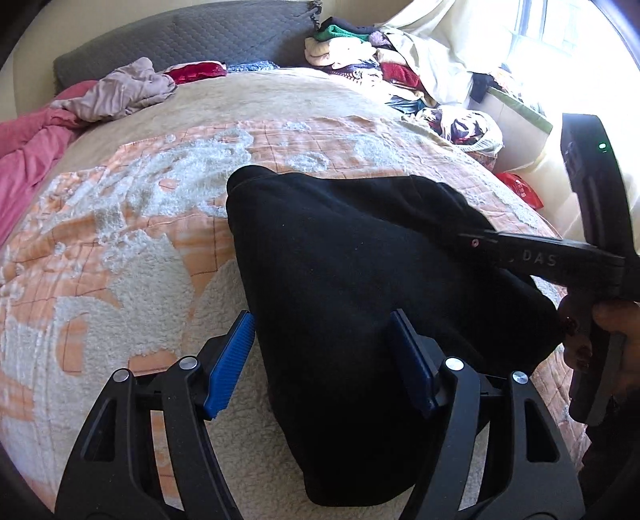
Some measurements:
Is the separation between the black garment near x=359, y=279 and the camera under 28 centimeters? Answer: yes
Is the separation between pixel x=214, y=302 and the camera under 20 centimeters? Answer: yes
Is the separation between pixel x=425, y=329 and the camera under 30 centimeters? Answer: yes
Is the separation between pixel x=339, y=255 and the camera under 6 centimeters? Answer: no
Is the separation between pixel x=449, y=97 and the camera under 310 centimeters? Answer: yes
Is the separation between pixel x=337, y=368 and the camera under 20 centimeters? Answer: yes
